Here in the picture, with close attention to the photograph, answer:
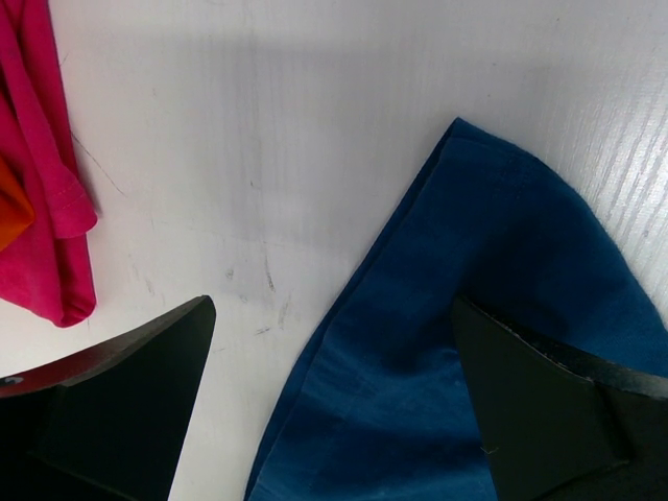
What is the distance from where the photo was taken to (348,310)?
169 millimetres

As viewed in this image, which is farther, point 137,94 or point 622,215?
point 137,94

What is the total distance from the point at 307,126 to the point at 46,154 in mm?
112

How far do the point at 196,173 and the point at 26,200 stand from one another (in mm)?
79

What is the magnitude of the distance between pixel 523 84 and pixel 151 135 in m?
0.138

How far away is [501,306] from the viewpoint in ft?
0.472

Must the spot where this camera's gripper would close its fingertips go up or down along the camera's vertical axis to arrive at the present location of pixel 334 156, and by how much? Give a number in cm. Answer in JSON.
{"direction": "up", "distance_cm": 5.2}

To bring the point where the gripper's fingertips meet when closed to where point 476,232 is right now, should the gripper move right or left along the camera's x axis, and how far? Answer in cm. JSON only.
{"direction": "right", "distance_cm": 4.8}

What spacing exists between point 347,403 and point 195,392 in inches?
3.24

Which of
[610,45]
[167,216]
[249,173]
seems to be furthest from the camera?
[167,216]

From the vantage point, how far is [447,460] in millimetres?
175

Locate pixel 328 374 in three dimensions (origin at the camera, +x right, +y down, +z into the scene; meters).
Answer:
(-0.004, 0.054, 0.188)

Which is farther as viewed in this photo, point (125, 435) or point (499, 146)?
point (499, 146)

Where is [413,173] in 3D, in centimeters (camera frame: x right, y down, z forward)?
(2.6, -2.8, 13.6)

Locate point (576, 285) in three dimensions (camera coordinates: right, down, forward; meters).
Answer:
(0.076, 0.009, 0.129)

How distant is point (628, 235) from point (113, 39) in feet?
0.624

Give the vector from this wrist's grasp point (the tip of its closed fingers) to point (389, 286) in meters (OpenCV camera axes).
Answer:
(0.022, -0.006, 0.008)

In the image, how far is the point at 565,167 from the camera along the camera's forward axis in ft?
0.395

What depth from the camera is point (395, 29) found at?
11.9 cm

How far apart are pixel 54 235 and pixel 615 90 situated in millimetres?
224

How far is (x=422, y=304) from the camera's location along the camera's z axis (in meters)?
0.155

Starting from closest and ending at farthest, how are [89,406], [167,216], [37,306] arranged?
1. [89,406]
2. [167,216]
3. [37,306]

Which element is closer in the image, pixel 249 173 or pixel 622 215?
pixel 622 215

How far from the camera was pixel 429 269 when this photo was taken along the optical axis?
0.148 metres

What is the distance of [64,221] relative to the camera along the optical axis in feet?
0.600

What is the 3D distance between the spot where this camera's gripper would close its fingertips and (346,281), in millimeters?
18

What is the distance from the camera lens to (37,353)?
28.1 centimetres
